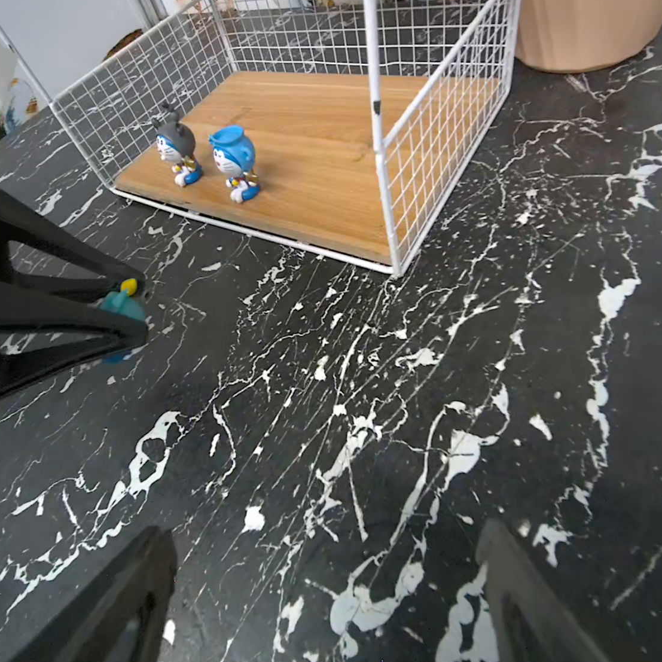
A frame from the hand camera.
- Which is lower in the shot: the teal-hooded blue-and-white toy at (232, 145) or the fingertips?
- the fingertips
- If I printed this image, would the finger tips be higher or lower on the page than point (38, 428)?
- lower
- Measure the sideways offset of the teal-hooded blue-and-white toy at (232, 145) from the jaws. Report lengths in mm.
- 68 mm to the left
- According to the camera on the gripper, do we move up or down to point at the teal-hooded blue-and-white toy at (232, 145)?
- up
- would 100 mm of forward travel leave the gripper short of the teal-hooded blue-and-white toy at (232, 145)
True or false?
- true
